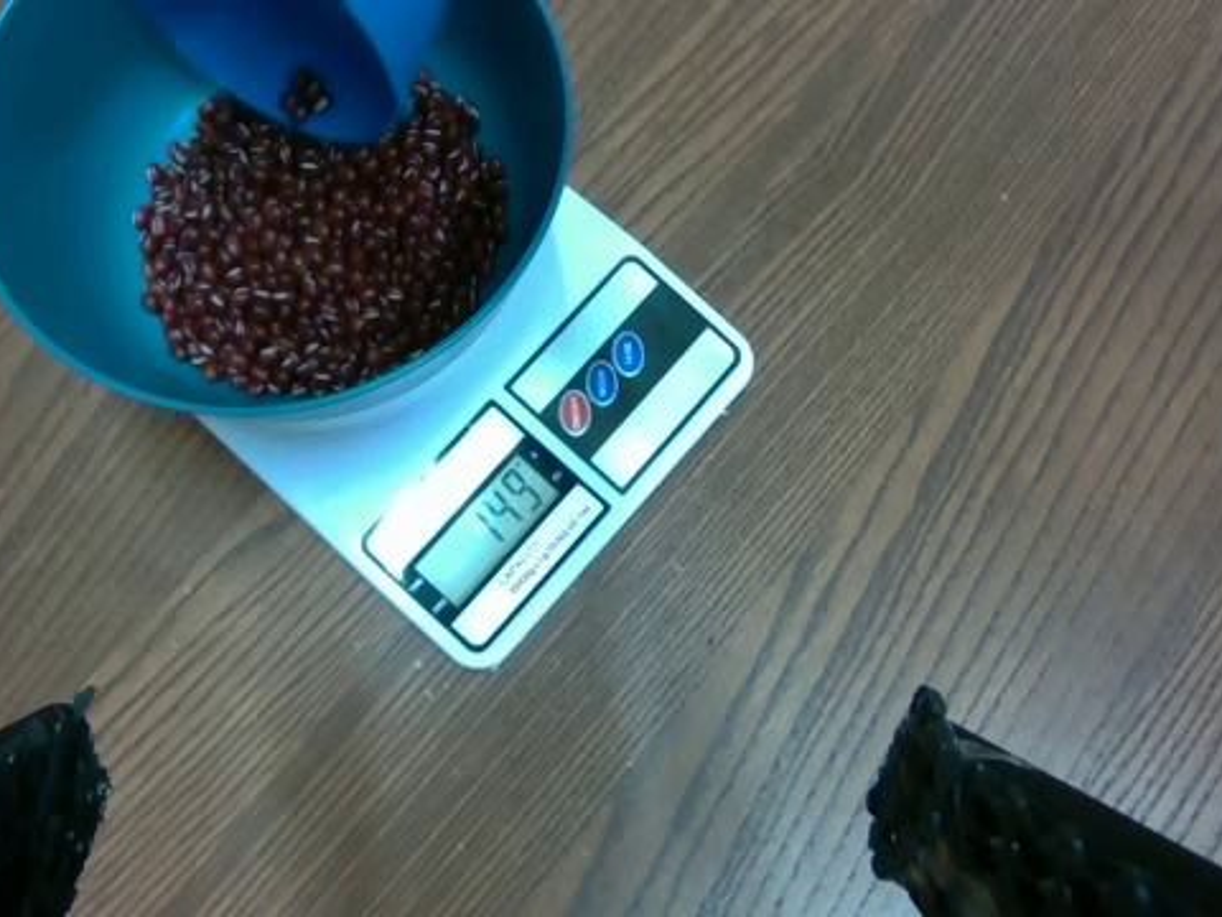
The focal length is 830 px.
* **required jaw opening for the display:** 0.8 inches
* **the display overall length:** 2.0 inches
* **range the blue scoop at (250, 39) to the bowl at (85, 92):** 2.1 inches
